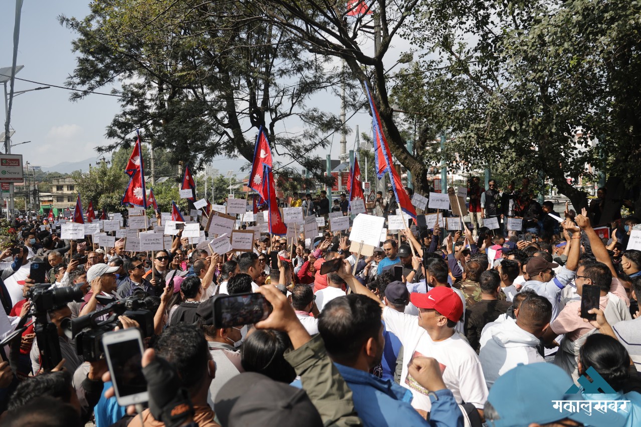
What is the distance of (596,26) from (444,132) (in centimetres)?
606

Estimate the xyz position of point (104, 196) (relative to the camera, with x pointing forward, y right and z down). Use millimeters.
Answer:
(40750, -17062, -1309)

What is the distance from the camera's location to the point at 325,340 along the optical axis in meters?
2.36

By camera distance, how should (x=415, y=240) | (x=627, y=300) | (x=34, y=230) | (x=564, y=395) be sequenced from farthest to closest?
(x=34, y=230) → (x=415, y=240) → (x=627, y=300) → (x=564, y=395)

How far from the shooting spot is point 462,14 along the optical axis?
12266mm

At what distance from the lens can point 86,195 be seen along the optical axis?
4472 centimetres

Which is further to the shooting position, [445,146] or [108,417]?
[445,146]

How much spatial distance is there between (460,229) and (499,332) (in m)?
7.74

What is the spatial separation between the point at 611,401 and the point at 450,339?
948mm

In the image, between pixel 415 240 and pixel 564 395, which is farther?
pixel 415 240

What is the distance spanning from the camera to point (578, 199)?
45.7 ft

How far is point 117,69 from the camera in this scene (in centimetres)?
2317

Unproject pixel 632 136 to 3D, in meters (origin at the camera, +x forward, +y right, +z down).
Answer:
(11.80, 7.16, -1.77)

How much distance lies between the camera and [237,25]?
1455cm

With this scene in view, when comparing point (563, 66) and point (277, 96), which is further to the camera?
point (277, 96)

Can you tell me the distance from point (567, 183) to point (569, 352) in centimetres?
1047

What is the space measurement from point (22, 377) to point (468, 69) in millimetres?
11857

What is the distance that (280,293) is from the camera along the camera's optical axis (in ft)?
7.11

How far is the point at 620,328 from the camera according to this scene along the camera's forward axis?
3666 mm

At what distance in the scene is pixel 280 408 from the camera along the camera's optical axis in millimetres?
1785

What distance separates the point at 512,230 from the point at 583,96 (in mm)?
3398

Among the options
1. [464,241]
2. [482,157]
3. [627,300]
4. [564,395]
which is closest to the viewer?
[564,395]

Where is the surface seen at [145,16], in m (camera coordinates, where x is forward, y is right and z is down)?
(15.35, -5.23, -5.89)
